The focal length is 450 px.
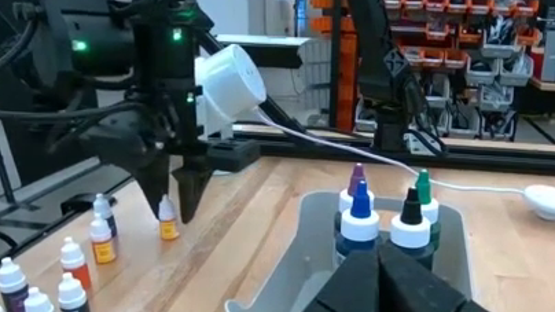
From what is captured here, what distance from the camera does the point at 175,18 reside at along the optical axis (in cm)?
41.2

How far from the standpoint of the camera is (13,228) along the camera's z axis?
227.8 centimetres

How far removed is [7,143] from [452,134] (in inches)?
93.24

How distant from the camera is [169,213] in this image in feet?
1.598

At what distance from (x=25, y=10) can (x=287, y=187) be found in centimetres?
35.9

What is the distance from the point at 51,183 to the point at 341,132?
2433 mm

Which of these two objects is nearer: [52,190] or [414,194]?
[414,194]

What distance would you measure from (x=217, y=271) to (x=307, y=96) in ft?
7.739

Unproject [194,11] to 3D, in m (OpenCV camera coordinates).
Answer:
(-0.074, -0.132, 0.432)

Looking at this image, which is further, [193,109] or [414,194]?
[193,109]

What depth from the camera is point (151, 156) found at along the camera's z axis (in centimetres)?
40.8

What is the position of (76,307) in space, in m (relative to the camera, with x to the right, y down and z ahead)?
(-0.148, 0.113, 0.345)

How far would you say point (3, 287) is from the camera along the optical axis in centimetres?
36.6

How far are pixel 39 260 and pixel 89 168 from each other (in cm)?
273.7

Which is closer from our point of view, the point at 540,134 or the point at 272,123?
the point at 272,123

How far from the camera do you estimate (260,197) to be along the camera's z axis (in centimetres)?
59.4

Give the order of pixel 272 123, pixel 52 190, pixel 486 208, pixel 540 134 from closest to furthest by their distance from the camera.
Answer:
pixel 486 208 → pixel 272 123 → pixel 52 190 → pixel 540 134

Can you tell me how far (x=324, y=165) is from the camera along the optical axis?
27.92 inches

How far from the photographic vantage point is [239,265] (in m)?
0.437

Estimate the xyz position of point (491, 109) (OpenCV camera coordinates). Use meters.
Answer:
(0.997, -0.220, 1.995)

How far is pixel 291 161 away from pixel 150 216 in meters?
0.257

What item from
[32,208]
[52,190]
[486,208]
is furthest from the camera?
[52,190]

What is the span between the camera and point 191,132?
44.3 cm
